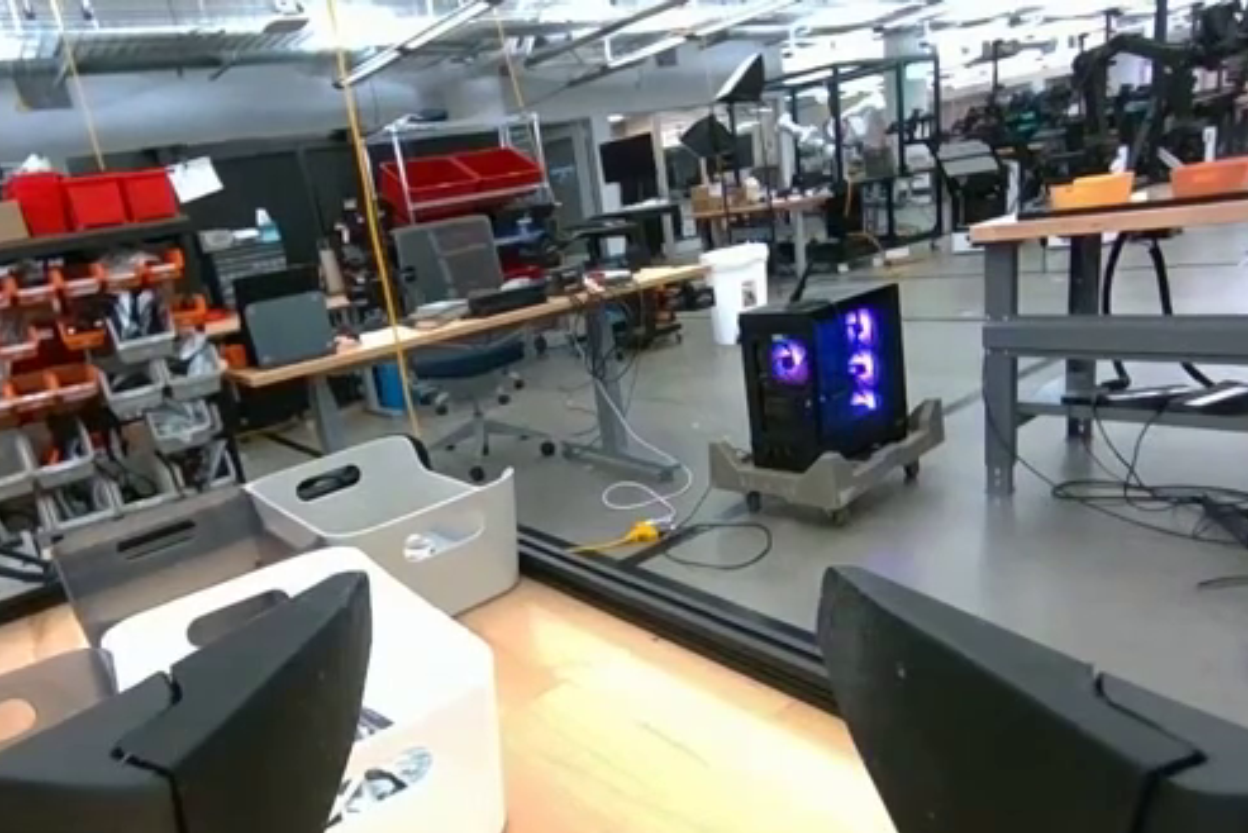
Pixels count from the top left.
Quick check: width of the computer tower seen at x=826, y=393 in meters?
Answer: approximately 0.52 m
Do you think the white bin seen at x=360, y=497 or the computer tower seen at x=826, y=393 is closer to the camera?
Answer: the white bin
